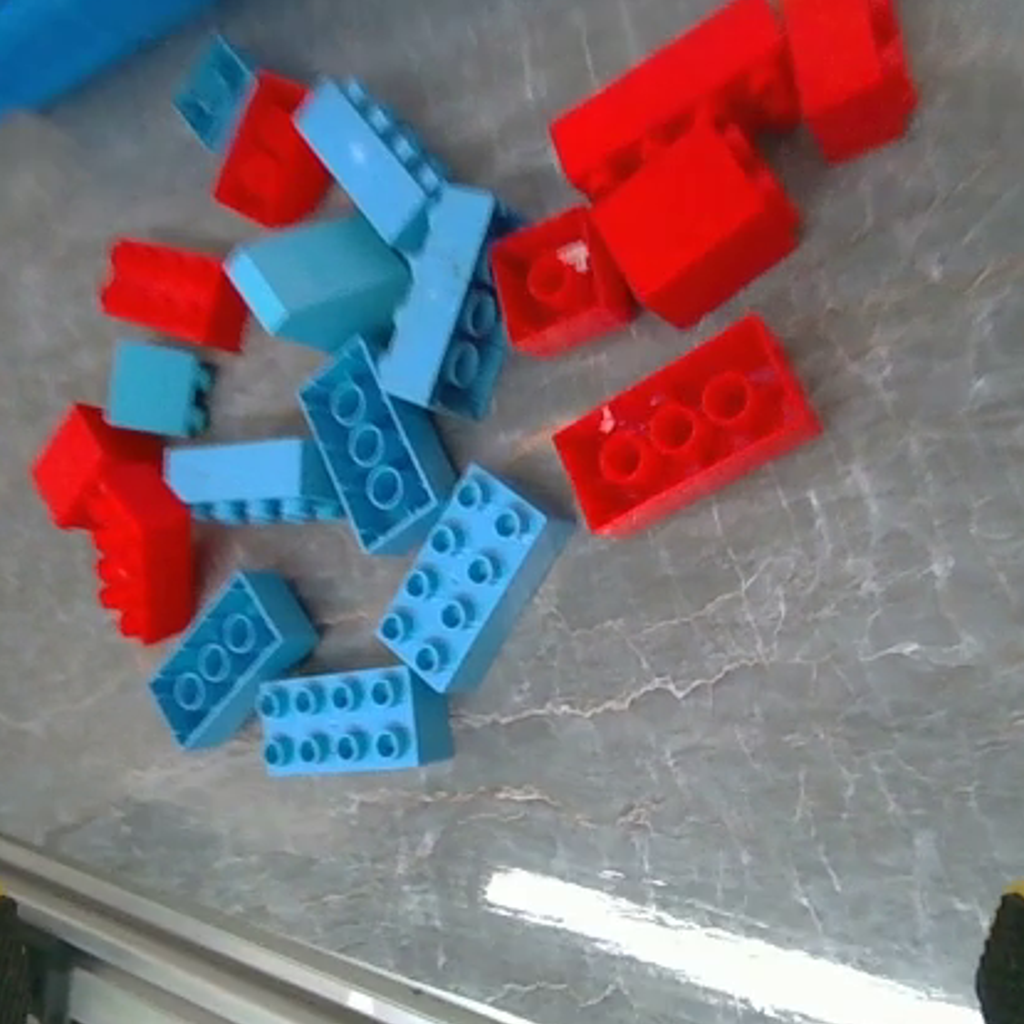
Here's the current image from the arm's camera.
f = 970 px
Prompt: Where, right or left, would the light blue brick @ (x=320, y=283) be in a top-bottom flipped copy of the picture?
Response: left

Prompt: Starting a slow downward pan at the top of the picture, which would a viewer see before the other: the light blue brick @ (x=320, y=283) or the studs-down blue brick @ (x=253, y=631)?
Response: the light blue brick

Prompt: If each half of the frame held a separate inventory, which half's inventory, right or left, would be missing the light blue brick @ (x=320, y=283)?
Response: right

